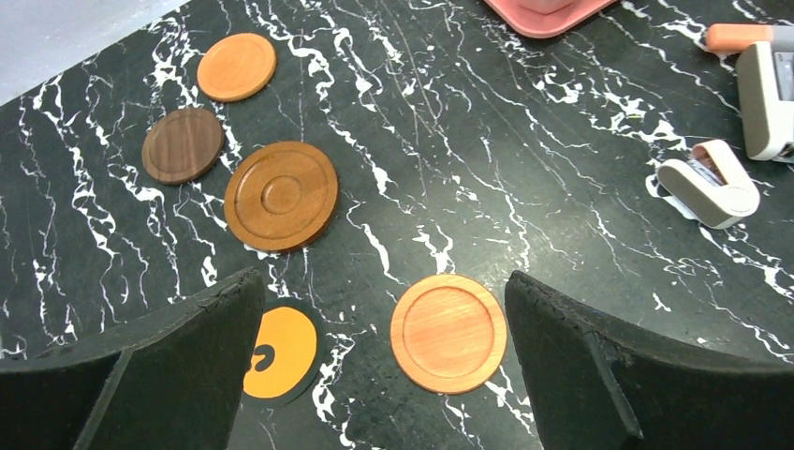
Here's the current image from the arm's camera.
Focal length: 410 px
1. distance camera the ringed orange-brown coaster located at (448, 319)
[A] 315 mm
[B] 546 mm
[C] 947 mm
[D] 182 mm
A
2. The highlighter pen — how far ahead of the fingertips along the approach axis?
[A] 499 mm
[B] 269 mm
B
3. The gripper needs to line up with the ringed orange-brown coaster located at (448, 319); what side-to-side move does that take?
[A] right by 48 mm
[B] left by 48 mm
A
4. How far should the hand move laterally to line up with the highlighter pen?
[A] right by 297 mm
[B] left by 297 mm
A
